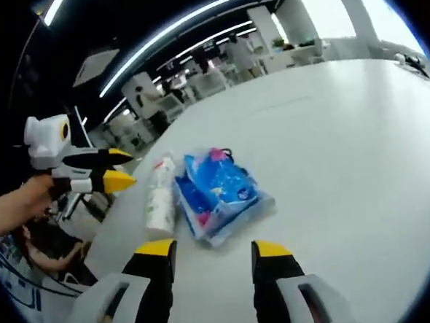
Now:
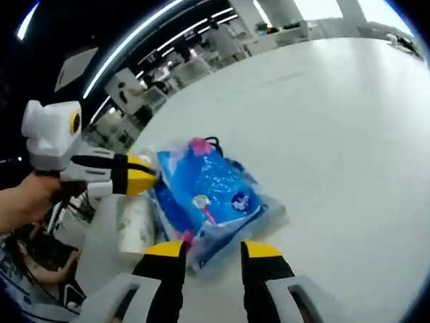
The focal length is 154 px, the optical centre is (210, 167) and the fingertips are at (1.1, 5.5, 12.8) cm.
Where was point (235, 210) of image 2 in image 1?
[239, 198]
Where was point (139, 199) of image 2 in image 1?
[165, 190]
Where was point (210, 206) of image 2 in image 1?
[223, 195]
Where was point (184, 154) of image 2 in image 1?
[205, 159]
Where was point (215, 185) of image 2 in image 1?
[226, 182]
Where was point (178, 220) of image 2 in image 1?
[197, 205]
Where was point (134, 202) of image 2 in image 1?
[161, 192]
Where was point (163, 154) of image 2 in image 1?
[189, 157]
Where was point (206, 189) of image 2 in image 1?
[220, 184]
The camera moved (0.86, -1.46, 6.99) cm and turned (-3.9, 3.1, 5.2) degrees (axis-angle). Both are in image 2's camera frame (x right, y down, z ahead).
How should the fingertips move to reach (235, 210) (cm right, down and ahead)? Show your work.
In image 1: (239, 198)
Lens distortion: small
Without the rotation = (239, 198) rotated by (3.9, -3.1, -5.2) degrees = (232, 185)
Disparity in y = 185 − 210 = -25 px
Pixels from centre = 185 − 167 = 18 px
Depth = (focal length × move down − pixels from centre × move ahead) ÷ disparity = (154 × (-1.46) − 18 × 6.99) ÷ (-25) = (-224.84 − 125.82) ÷ (-25) = -350.66 ÷ (-25) = 14.0 cm
Right of the camera = (x − centre x) × depth ÷ focal length = (235 − 210) × 14.0 ÷ 154 = 2.3 cm
Down from the camera = (y − centre y) × depth ÷ focal length = (210 − 167) × 14.0 ÷ 154 = 3.9 cm
From the fingertips = (right, down, depth) − fingertips = (2.3, 3.9, 14.0) − (1.1, 5.5, 12.8) = (1.2, -1.6, 1.2) cm
Between the fingers? maybe
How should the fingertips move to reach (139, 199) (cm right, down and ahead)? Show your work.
In image 1: (165, 190)
Lens distortion: too large to triangulate
Estimated depth ≈ 20.0 cm
Right of the camera ≈ -10.1 cm
Down from the camera ≈ 4.5 cm
From the fingertips = (right, down, depth) − fingertips = (-10.1, 4.5, 20.0) − (1.1, 5.5, 12.8) = (-11.2, -1.0, 7.2) cm
Between the fingers? no
